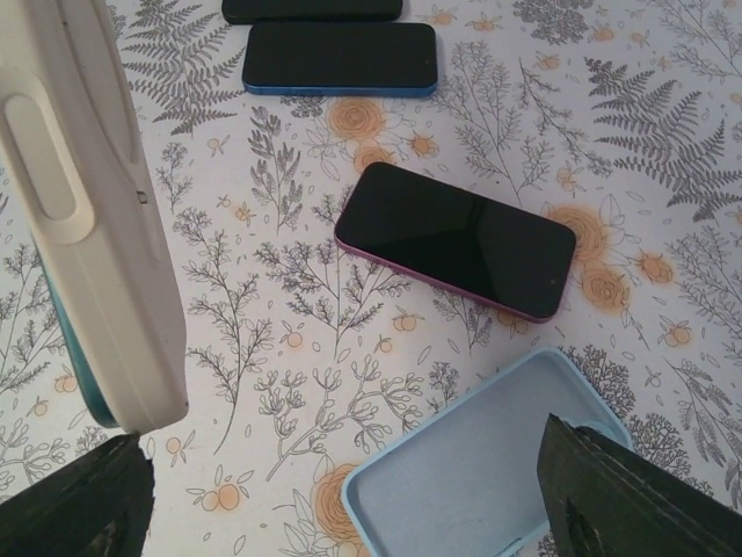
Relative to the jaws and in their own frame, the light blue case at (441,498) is 4.6 centimetres right, 14.7 centimetres down and 12.1 centimetres forward.
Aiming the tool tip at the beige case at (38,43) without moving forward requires 4.9 centimetres left and 7.2 centimetres up.
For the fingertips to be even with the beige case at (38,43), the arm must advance 1.0 centimetres.
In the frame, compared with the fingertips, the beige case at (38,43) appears higher.
